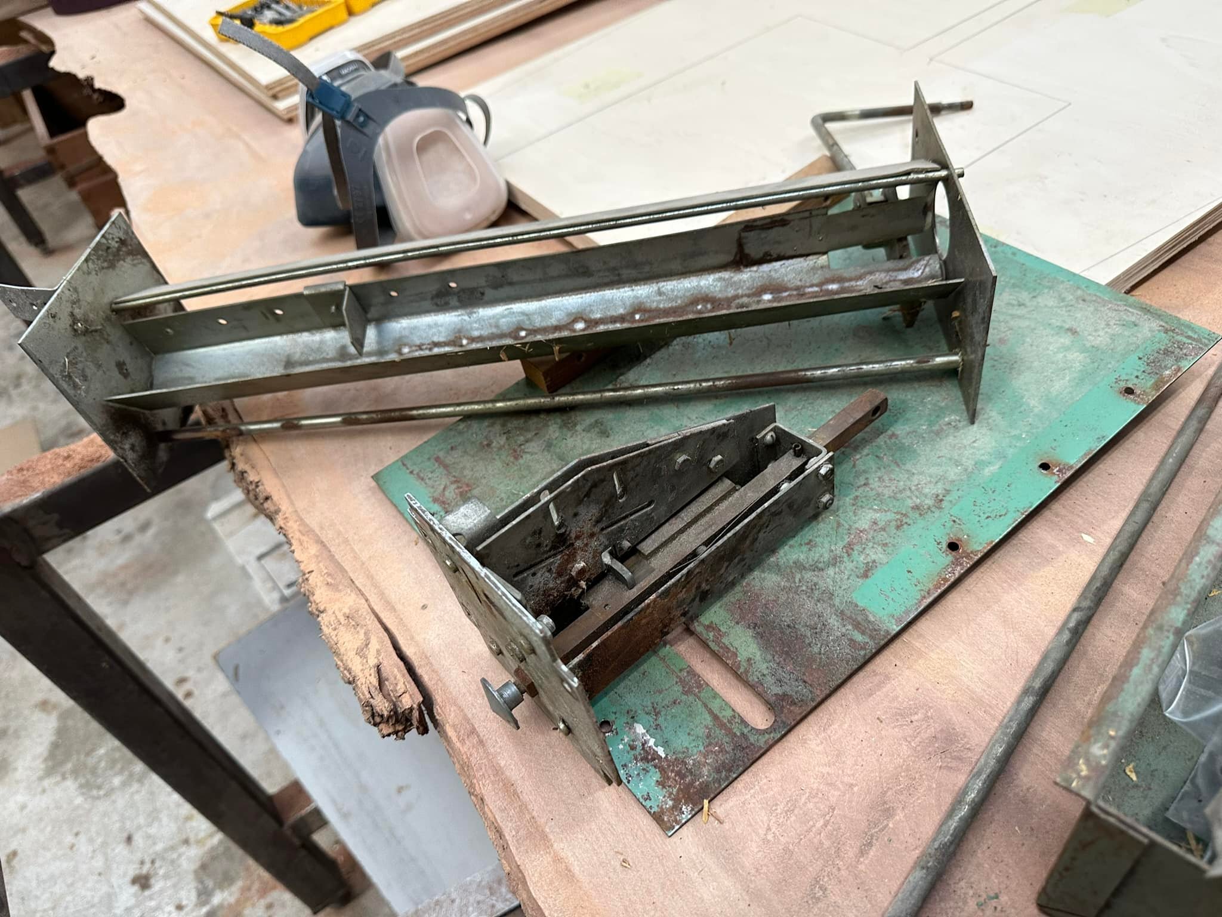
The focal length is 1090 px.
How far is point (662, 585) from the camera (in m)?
0.618
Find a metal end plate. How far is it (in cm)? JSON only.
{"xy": [959, 264], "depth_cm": 70.5}
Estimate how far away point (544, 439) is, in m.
0.748
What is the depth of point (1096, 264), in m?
0.781
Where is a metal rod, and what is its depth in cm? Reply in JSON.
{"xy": [552, 227], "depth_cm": 72.9}
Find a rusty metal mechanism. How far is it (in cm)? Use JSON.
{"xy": [627, 554], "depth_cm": 64.7}
